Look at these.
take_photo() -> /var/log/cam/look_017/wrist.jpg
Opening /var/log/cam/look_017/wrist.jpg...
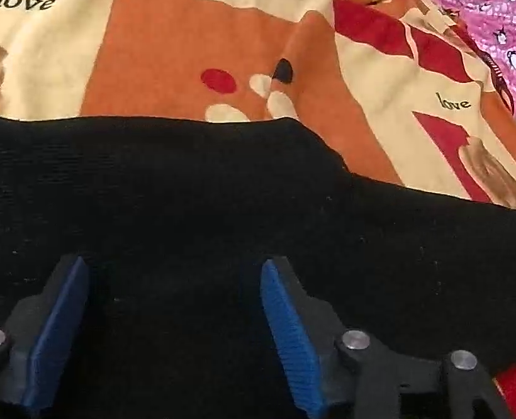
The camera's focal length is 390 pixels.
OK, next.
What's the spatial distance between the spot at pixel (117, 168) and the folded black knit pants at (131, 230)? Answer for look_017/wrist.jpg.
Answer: 25 millimeters
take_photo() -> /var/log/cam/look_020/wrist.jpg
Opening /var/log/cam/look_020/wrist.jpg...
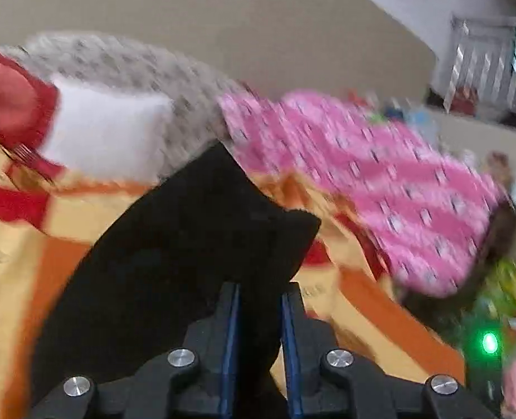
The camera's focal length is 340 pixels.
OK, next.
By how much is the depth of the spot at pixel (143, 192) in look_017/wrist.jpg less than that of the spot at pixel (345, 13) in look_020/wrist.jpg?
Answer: 1501 millimeters
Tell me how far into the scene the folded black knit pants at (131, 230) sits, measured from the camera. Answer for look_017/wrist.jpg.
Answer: 122 millimeters
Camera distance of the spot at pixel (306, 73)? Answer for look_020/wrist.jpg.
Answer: 1646 millimeters
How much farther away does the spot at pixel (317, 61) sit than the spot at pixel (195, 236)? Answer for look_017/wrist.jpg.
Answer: 195 millimeters
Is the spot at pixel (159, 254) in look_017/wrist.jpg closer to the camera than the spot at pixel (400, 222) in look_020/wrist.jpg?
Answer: Yep
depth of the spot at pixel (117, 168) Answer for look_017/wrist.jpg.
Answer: 130 millimeters
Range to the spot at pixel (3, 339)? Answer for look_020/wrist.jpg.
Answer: 224 millimeters
